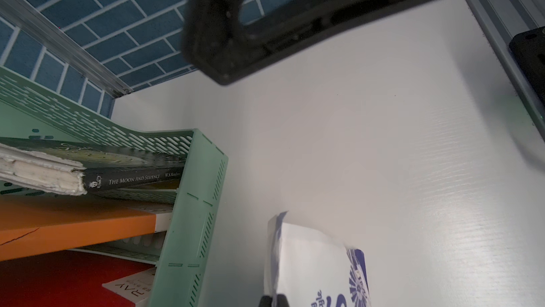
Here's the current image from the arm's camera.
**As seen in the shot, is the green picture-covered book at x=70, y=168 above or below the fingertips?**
above

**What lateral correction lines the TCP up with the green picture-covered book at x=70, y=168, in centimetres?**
15.2 centimetres left

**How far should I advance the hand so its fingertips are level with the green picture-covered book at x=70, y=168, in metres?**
0.089 metres

